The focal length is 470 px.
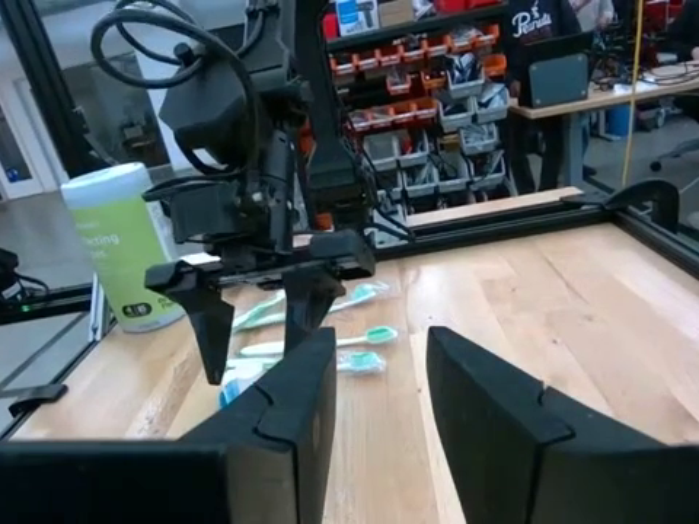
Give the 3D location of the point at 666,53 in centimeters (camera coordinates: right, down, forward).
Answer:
(154.9, -102.3, 234.8)

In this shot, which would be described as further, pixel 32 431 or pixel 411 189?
pixel 411 189

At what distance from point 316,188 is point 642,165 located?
3427mm

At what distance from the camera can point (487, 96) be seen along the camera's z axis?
2.117 metres

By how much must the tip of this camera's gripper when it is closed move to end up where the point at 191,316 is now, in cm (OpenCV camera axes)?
(-13.1, 2.4, 25.6)

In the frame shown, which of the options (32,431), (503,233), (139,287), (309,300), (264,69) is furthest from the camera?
(503,233)

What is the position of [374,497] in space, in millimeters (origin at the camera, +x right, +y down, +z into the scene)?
(17, 163, 326)

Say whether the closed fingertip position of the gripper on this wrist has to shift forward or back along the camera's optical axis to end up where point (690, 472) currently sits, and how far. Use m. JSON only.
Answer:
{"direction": "back", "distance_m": 0.072}

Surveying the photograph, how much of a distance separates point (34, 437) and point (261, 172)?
0.363 metres

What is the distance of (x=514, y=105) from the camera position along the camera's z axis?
7.127 ft

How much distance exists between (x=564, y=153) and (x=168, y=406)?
2.558 m

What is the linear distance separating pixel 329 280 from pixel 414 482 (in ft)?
0.506

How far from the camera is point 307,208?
685mm

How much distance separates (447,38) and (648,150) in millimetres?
2338

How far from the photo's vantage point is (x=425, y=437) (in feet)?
1.208

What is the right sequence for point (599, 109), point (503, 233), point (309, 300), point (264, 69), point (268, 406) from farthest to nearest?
point (599, 109) > point (503, 233) > point (264, 69) > point (309, 300) > point (268, 406)

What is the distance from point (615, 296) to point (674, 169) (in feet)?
10.728

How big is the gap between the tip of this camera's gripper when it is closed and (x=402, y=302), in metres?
0.471

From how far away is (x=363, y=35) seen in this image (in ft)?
6.786

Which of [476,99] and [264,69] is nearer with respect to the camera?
[264,69]

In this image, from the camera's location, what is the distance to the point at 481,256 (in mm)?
646

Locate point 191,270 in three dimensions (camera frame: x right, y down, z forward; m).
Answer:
(-0.125, 0.006, 0.369)

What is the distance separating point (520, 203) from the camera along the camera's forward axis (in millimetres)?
794

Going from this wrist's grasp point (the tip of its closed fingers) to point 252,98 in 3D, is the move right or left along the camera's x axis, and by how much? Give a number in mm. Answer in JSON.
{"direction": "left", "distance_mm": 73}

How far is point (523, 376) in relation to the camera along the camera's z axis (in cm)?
8.0

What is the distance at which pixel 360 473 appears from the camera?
34.7cm

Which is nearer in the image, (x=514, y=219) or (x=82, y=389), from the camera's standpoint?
(x=82, y=389)
